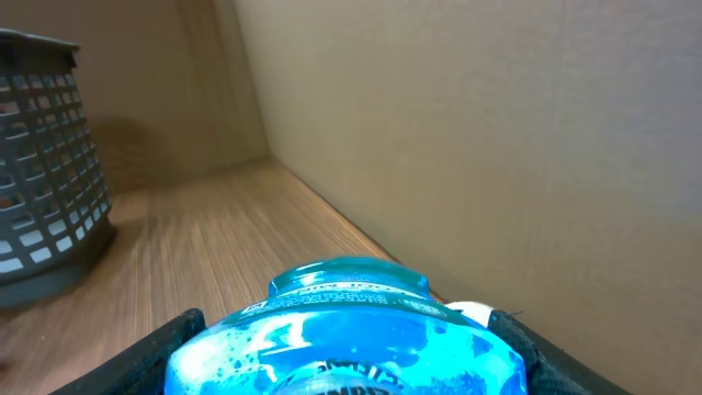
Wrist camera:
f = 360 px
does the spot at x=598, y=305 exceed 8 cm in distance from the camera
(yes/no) yes
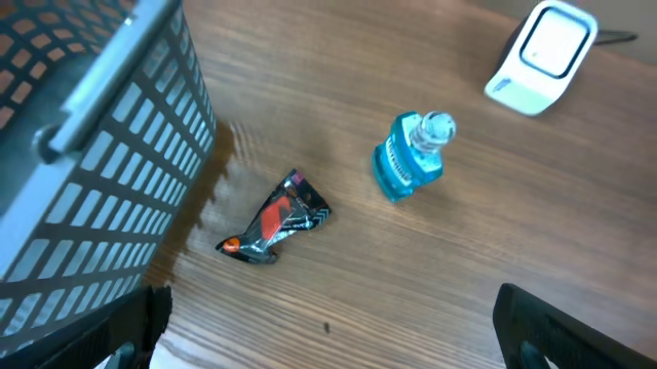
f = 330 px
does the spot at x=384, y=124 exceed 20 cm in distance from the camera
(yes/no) yes
